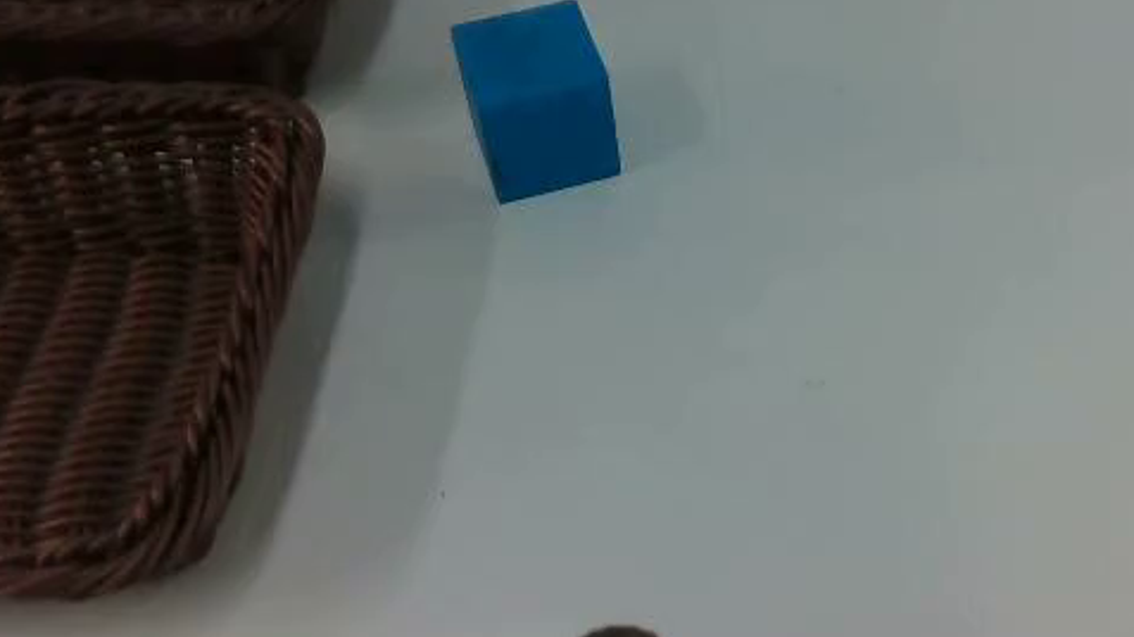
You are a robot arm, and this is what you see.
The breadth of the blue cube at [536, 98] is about 50 millimetres.
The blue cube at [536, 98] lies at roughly 515 millimetres from the camera.
